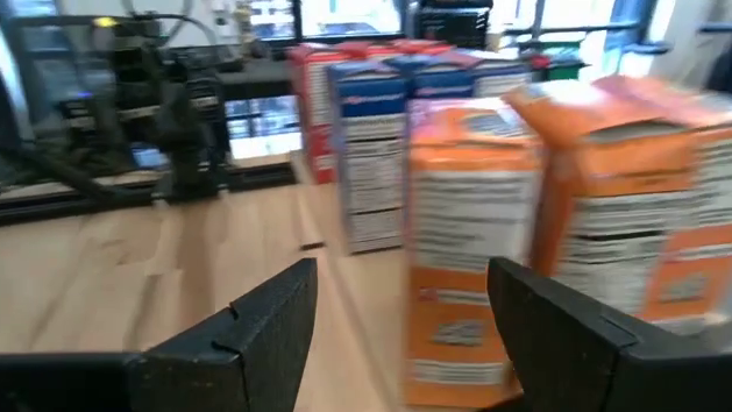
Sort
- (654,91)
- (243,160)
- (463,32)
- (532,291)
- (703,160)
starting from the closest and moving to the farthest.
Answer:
(532,291) → (703,160) → (654,91) → (243,160) → (463,32)

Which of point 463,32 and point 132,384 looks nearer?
point 132,384

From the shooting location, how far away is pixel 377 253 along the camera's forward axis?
0.27 metres

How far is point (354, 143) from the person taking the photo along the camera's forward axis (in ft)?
0.76

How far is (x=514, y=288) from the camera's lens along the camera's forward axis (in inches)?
3.45

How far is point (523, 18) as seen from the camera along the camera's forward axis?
11.915ft

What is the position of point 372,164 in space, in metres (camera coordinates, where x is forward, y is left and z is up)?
(0.242, -0.005, 0.026)

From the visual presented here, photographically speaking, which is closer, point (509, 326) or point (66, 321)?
point (509, 326)

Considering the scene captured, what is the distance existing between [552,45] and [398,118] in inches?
132.16

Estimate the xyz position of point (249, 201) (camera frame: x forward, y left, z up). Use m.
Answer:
(0.685, 0.210, 0.007)

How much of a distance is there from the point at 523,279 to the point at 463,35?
8.139 ft

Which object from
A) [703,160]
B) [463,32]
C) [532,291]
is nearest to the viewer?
[532,291]

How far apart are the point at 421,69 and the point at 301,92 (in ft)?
0.54

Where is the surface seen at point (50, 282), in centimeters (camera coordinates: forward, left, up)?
(49.1, 41.0, -9.9)

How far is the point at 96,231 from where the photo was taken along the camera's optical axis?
0.60 m

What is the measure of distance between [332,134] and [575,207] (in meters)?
0.18

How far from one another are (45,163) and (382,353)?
2.228 ft

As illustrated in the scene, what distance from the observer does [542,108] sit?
14.1 centimetres

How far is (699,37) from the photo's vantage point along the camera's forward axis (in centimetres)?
369.2

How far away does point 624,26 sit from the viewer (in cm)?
404.3

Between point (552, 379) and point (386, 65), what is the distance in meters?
0.21

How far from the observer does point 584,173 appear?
0.11 metres

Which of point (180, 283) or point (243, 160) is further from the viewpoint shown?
point (243, 160)
